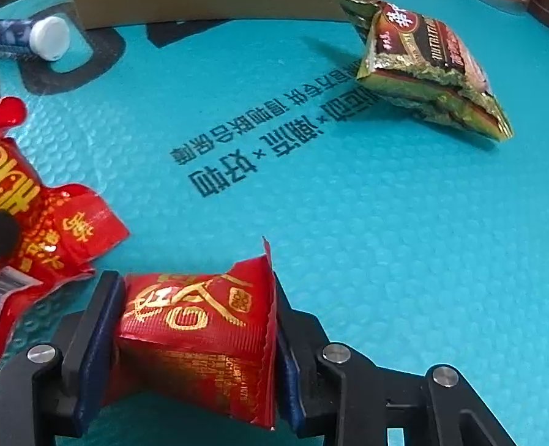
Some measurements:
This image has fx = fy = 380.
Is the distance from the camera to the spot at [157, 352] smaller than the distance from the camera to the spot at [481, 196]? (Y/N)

Y

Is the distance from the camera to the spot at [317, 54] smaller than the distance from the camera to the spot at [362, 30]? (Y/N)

N

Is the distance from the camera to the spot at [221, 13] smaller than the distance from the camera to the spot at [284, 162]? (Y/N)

N

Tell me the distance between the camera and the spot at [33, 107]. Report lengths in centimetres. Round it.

19 centimetres

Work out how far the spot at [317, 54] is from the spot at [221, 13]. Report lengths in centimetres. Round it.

8 centimetres

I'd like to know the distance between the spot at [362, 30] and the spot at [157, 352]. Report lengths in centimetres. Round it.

18 centimetres

